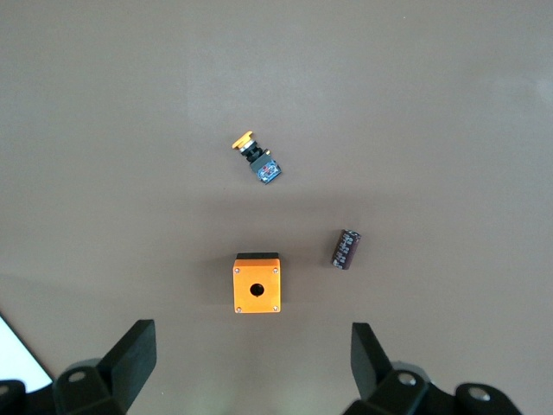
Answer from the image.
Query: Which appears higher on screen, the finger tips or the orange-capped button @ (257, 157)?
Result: the orange-capped button @ (257, 157)
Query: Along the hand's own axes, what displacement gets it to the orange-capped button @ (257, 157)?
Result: 0.019 m left, 0.097 m up and 0.361 m forward
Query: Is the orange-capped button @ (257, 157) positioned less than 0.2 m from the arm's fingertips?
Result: no
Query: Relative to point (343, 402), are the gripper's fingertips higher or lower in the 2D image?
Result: higher
